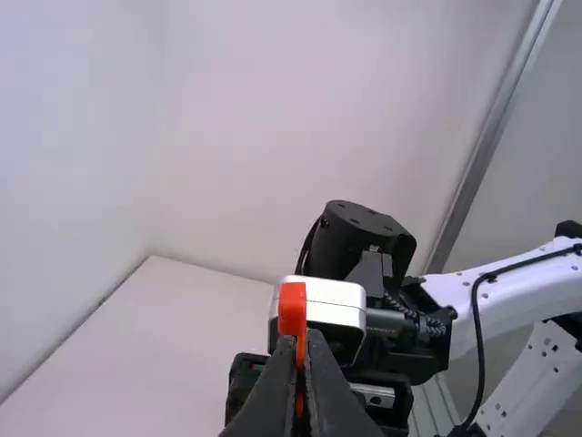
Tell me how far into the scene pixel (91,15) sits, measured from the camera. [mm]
581 mm
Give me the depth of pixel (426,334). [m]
0.281 m
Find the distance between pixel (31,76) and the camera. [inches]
19.4 in
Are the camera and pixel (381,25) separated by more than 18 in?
Yes
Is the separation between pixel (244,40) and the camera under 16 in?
No
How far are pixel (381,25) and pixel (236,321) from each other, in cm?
75.9 cm
